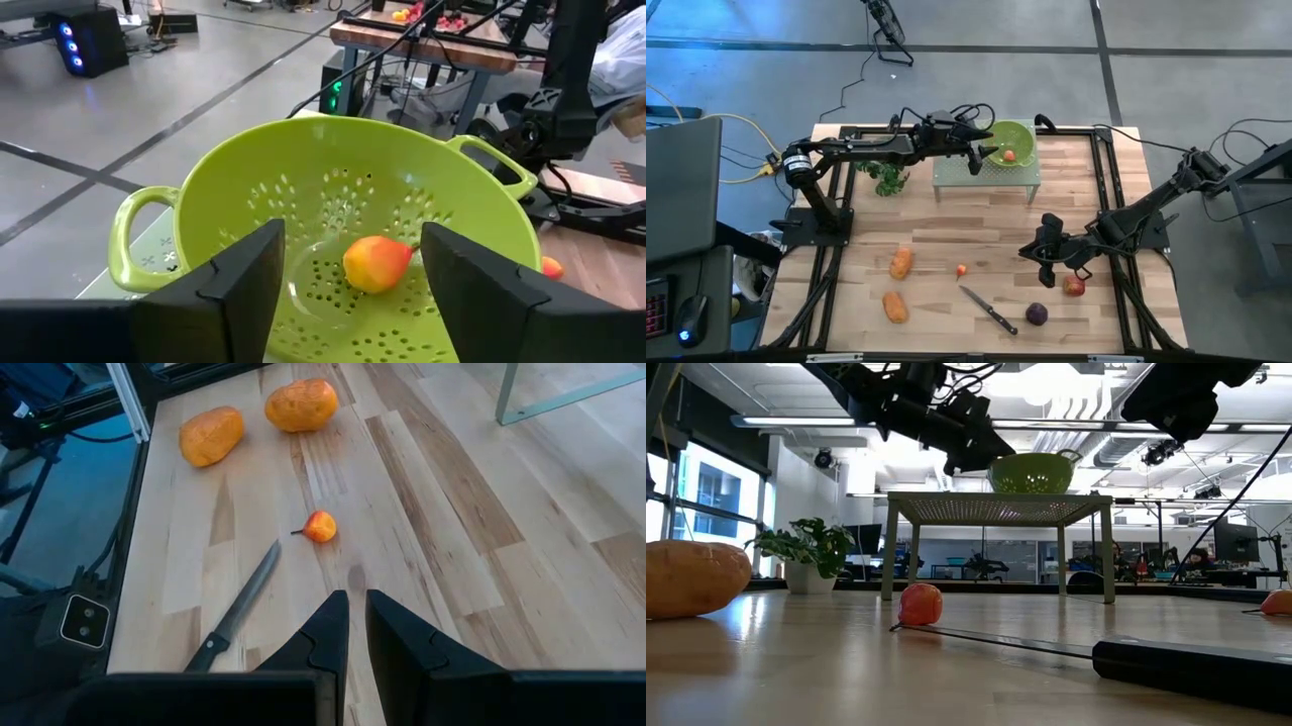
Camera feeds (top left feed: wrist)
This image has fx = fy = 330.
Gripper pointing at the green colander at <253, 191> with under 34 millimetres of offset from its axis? No.
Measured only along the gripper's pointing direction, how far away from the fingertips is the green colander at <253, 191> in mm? 74 millimetres.
